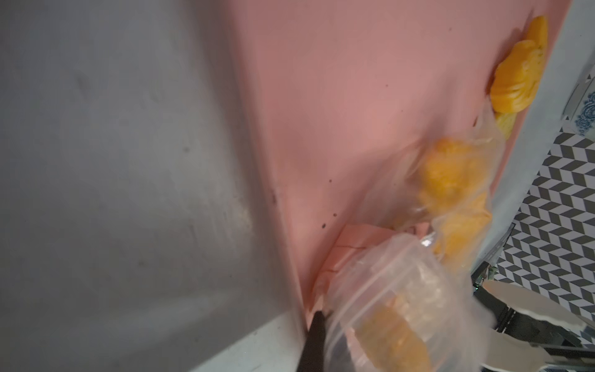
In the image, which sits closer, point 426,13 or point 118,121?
point 118,121

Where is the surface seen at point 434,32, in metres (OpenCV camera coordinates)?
(0.049, -0.062, 0.083)

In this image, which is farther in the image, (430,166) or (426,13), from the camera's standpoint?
(430,166)

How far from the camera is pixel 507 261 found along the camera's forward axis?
661 millimetres

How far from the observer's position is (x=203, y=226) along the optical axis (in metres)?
0.06

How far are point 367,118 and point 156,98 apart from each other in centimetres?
6.6

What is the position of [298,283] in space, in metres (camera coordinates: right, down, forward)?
(-0.007, 0.042, 0.108)

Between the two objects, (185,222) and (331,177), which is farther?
(331,177)

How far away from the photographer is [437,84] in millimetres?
100

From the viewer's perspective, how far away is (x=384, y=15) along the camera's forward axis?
0.211 feet

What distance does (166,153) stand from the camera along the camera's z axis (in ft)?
0.16

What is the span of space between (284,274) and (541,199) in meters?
0.76

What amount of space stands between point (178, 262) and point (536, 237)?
0.86 metres

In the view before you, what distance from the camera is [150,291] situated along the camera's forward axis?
6.1 cm

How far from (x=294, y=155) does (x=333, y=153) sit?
0.055ft

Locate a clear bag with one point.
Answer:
(386, 283)

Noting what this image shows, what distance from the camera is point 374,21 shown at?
0.06m

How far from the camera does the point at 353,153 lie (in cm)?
8.4
